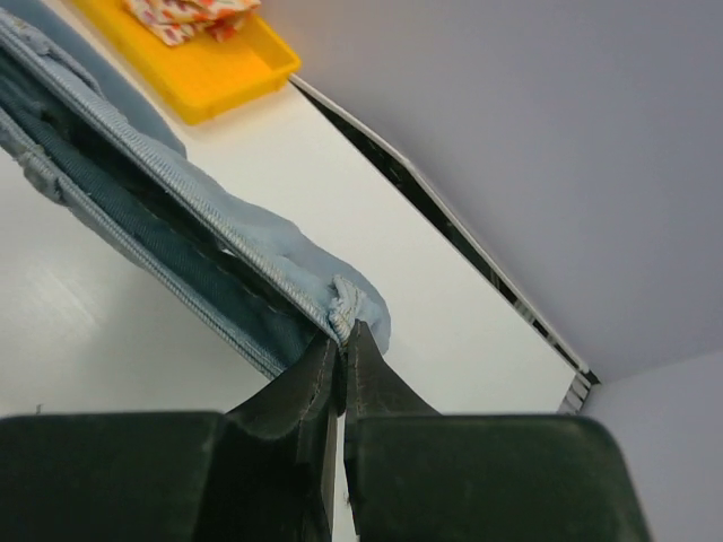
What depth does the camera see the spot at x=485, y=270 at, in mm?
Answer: 844 millimeters
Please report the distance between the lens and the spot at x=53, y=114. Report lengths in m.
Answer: 0.153 meters
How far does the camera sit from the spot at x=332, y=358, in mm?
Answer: 108 millimeters
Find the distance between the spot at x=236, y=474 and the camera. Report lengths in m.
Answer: 0.037 meters
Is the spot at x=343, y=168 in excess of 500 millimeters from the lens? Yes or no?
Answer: yes
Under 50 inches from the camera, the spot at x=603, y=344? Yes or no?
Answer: yes
